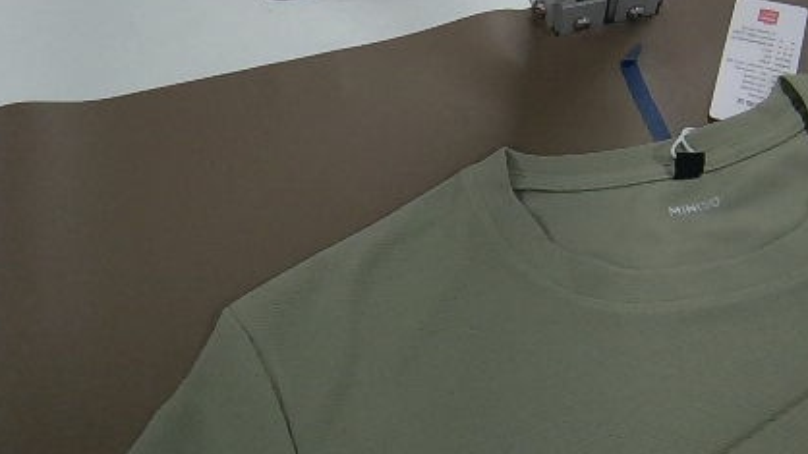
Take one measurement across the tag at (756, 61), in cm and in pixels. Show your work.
True size: about 3.8 cm
Edges: (724, 54), (793, 71)
Size in pixels = sqrt((793 - 724)^2 + (71 - 54)^2) = 71 px
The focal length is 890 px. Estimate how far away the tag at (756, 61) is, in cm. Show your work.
Depth = focal length * true size / size in pixels = 890 * 3.8 / 71 = 47.6 cm
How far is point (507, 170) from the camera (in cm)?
46.8
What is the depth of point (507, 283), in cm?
43.4
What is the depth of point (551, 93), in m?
0.503
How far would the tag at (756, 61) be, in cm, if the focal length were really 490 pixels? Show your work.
Depth = focal length * true size / size in pixels = 490 * 3.8 / 71 = 26.2 cm
